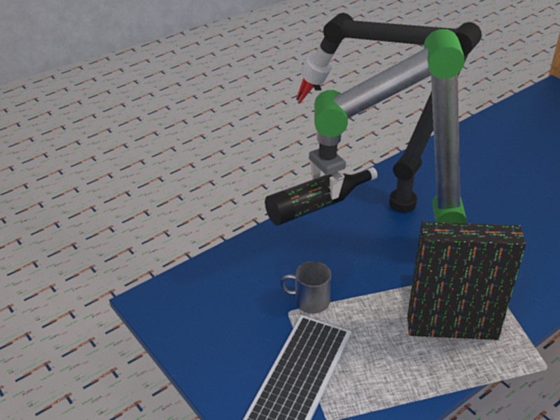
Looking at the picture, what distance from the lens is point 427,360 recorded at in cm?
165.3

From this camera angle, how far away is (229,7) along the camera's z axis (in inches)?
190.16

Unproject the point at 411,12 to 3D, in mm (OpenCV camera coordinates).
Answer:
(896, -1343, 4901)

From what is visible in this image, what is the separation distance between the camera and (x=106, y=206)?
336.5 centimetres

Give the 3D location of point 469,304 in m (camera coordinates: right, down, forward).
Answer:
(0.426, 0.213, 1.624)

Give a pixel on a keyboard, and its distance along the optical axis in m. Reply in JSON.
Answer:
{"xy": [300, 372], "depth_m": 1.610}

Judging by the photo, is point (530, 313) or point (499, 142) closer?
point (530, 313)

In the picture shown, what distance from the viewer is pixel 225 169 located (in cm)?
357.3

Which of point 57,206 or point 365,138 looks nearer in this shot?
point 57,206

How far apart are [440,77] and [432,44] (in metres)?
0.07

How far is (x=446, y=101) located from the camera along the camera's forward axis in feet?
5.18

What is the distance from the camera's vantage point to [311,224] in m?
2.02

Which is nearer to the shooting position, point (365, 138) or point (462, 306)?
point (462, 306)

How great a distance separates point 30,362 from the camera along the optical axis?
2.68 m

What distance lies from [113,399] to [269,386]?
3.798ft

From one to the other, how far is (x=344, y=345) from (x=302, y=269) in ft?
0.71

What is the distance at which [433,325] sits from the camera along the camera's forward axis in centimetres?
167.8

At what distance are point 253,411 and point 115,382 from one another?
1212mm

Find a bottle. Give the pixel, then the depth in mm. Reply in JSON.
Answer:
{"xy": [311, 196], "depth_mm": 1729}
